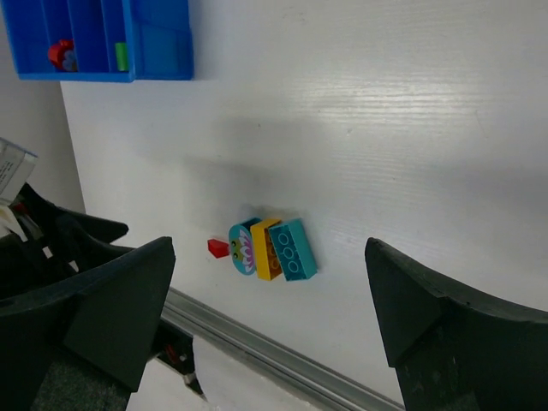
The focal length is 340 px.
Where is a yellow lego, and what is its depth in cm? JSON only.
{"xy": [269, 269], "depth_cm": 37.7}
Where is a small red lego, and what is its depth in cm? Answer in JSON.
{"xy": [217, 247], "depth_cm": 45.0}
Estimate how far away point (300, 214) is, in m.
0.368
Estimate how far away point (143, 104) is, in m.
0.492
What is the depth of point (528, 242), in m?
0.246
